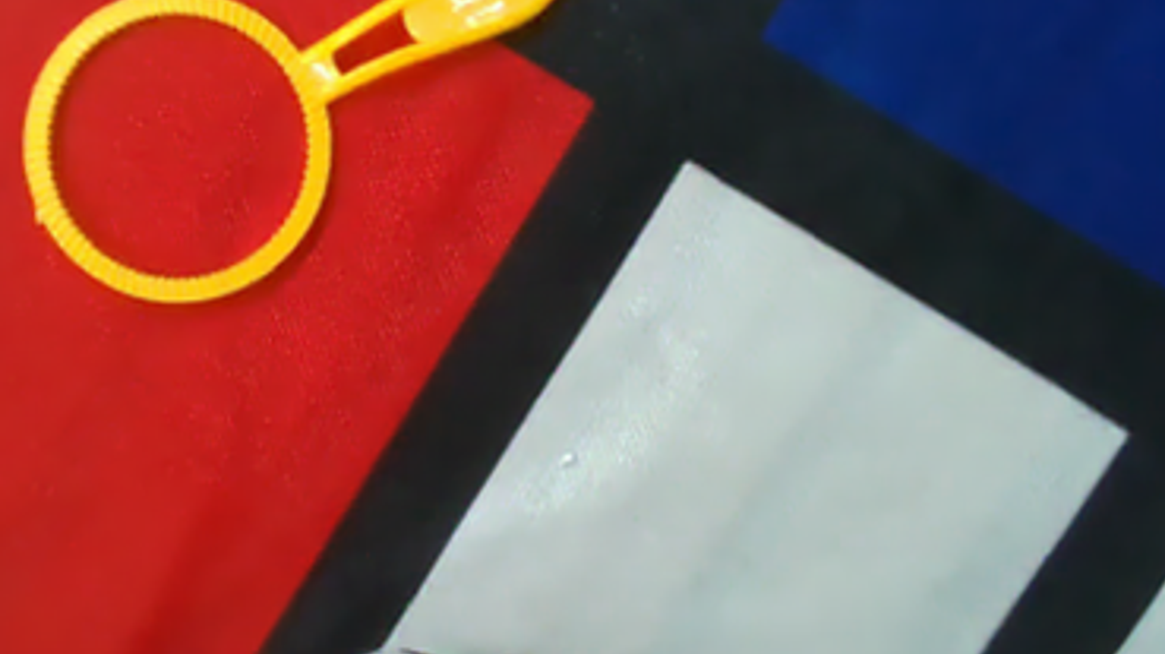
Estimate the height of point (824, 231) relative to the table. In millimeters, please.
0

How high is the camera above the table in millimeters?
277

